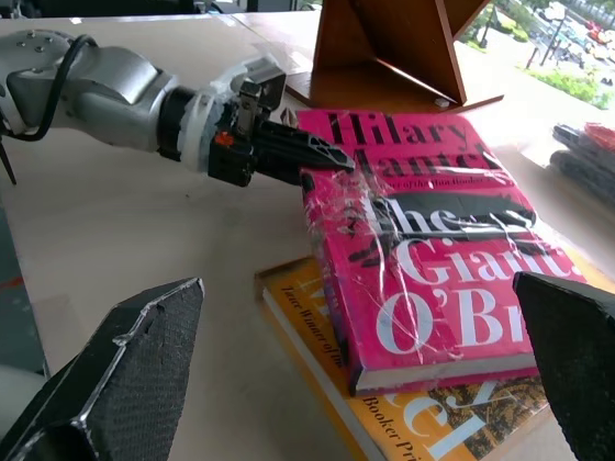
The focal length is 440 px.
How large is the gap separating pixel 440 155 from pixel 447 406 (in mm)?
173

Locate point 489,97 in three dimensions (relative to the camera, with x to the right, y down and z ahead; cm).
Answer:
(22.2, -16.3, 52.6)

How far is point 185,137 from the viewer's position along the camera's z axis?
0.933ft

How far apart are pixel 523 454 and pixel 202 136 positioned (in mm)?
266

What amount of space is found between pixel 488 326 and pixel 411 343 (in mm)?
41

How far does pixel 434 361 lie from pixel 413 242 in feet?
0.238

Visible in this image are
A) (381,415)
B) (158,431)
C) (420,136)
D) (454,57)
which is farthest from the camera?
(454,57)

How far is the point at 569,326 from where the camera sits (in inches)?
3.07

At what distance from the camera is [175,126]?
0.953 ft

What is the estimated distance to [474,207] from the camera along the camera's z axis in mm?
270

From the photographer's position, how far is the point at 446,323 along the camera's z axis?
0.212 meters

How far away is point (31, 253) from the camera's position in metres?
0.279

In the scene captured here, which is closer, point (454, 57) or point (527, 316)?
point (527, 316)

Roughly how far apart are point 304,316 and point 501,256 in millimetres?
117

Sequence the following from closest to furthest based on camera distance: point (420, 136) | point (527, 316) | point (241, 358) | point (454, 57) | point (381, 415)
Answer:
point (527, 316), point (381, 415), point (241, 358), point (420, 136), point (454, 57)

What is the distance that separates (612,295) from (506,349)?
0.143 meters

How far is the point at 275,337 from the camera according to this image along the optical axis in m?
0.271

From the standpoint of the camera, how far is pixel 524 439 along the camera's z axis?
23.6 centimetres

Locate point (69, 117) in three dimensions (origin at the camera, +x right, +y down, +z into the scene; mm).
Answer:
(-161, -76, 297)

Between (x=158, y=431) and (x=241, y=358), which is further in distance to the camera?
(x=241, y=358)

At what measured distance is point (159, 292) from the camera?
3.31 inches

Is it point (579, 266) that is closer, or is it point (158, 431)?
point (158, 431)

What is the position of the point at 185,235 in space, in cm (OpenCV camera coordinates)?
(-8.7, 0.4, 31.0)
